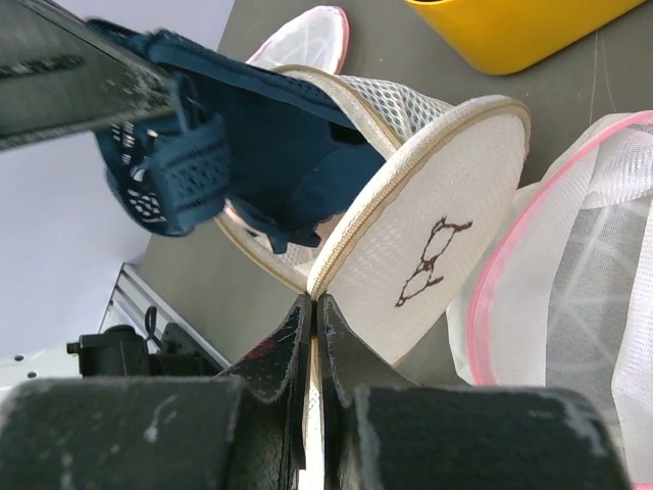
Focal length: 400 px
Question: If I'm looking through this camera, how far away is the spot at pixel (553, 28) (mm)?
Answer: Roughly 269 millimeters.

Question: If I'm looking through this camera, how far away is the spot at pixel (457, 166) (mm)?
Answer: Roughly 151 millimeters.

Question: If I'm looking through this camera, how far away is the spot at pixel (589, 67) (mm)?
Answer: Roughly 288 millimeters.

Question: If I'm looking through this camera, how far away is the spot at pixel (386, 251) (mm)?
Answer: Roughly 149 millimeters.

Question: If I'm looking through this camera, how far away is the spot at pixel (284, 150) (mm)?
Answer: Roughly 235 millimeters.

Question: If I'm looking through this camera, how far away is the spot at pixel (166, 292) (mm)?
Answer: Roughly 605 millimeters.

